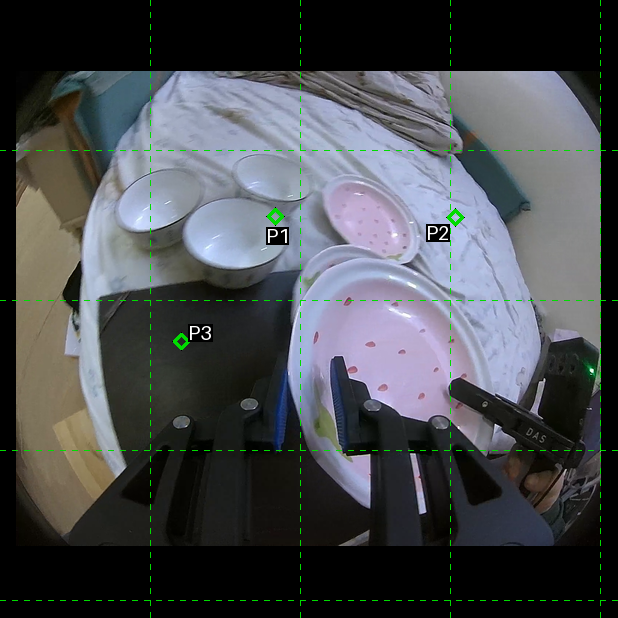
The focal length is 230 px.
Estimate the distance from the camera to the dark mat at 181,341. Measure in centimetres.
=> 20.9 cm
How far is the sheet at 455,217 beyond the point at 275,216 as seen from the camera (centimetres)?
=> 26.9 cm
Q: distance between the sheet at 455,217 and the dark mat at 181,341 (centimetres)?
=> 69.5 cm
